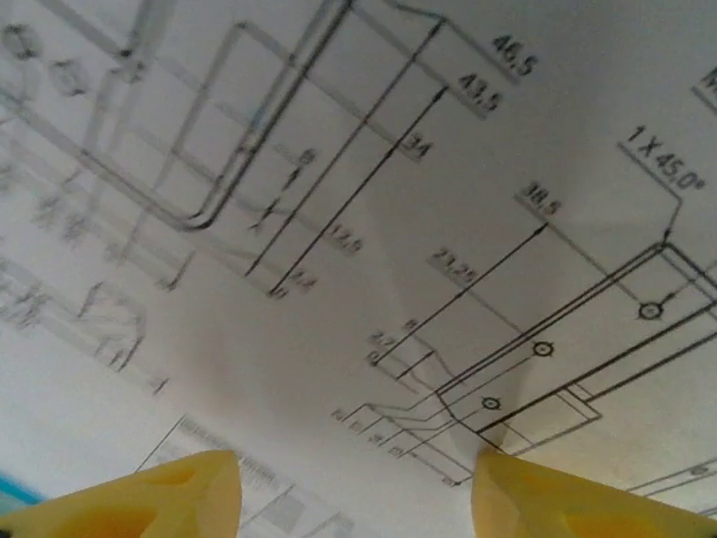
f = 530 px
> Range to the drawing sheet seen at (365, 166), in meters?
~0.065 m
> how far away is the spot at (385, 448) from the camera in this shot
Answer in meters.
~0.096 m
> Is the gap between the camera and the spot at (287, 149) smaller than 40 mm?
no
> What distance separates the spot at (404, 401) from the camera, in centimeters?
~8.7 cm
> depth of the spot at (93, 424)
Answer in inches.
~4.8 in
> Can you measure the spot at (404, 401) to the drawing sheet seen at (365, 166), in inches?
~1.6 in
